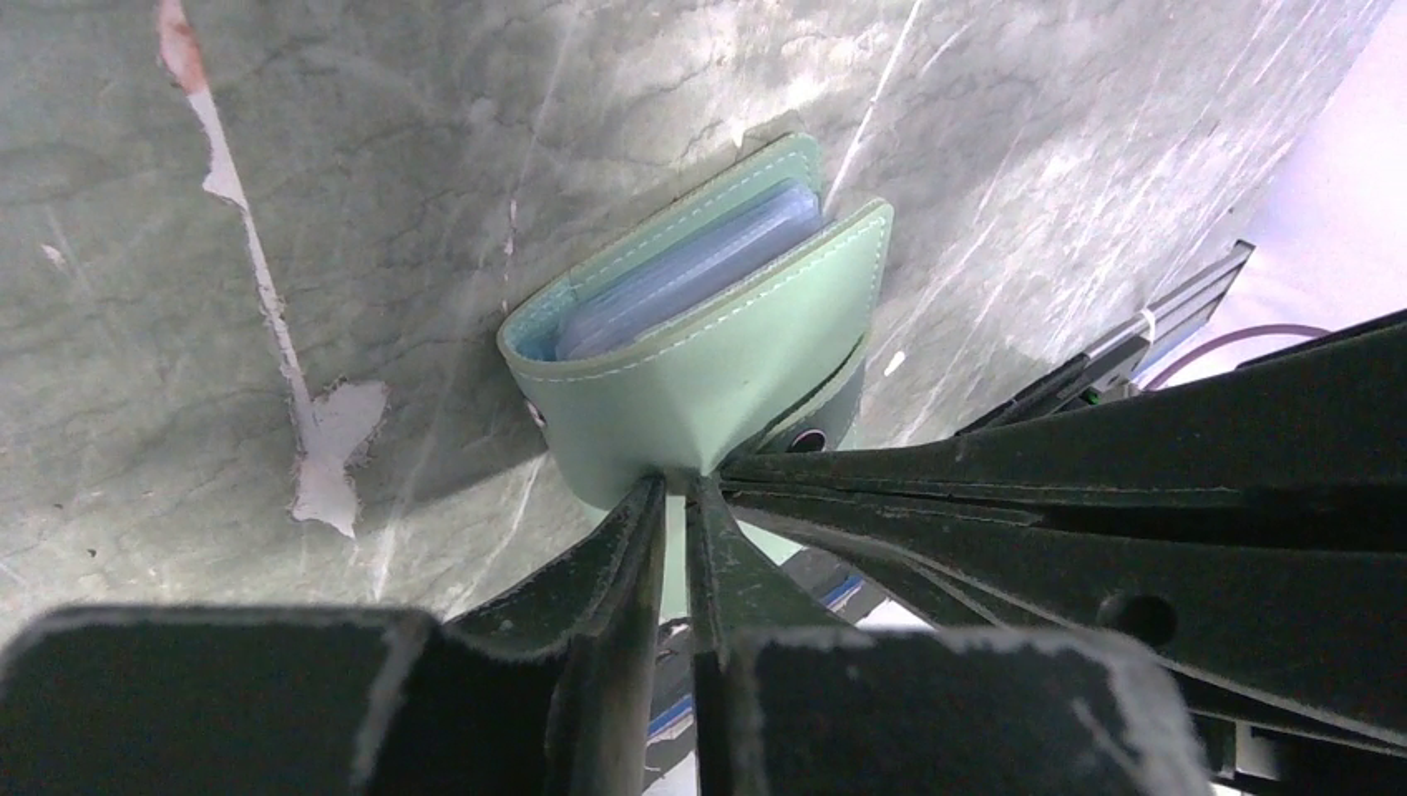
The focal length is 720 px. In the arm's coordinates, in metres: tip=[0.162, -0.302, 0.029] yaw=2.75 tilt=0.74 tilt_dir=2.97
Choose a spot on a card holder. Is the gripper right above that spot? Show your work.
Card holder: at (714, 330)
Going straight down, the gripper lands at: (609, 429)
Error right in the picture ≈ 0.008 m
Error up in the picture ≈ 0.039 m
Picture right, in the arm's axes = (cos(yaw), sin(yaw)) = (cos(2.75), sin(2.75)) = (-0.924, 0.382)
Picture up, in the arm's axes = (-sin(yaw), cos(yaw)) = (-0.382, -0.924)
Move = error right · picture right + error up · picture up = 0.008 · (-0.924, 0.382) + 0.039 · (-0.382, -0.924) = (-0.022, -0.033) m
New position = tip + move = (0.162, -0.302) + (-0.022, -0.033) = (0.140, -0.335) m
Distance to move = √((-0.022)² + (-0.033)²) = 0.040 m
Lined up (within 0.02 m)? 0.040 ≥ 0.02, so no
